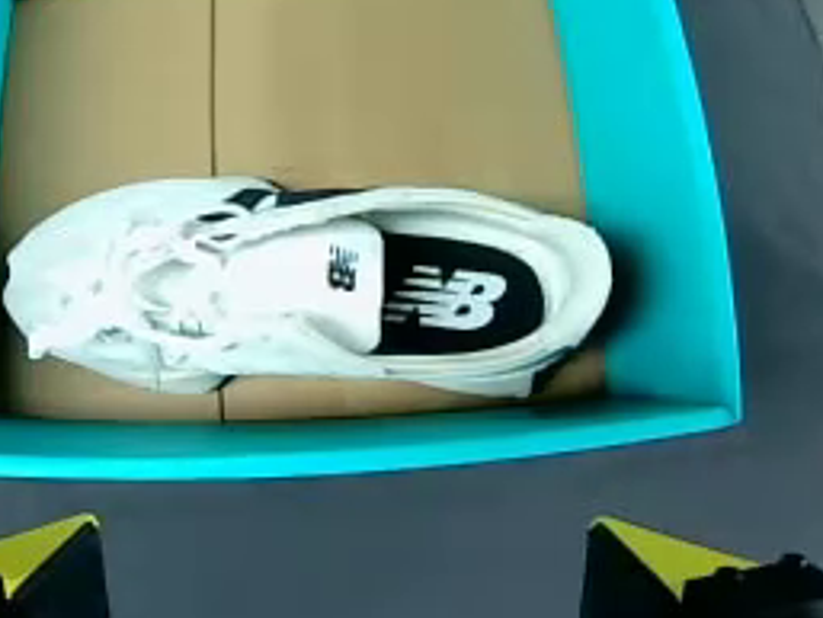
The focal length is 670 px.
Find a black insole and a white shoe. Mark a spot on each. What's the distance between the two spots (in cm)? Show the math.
Black insole: at (459, 296), depth ≈ 31.3 cm
White shoe: at (158, 283), depth ≈ 28.2 cm
Offset across the image ≈ 13.4 cm
Depth offset = 31.3 − 28.2 = 3.1 cm
Distance = √(offset across the image² + depth offset²) = √(13.4² + 3.1²) = 13.8 cm
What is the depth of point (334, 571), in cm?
34.9
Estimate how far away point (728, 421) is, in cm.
21.9
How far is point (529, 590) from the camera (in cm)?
34.5
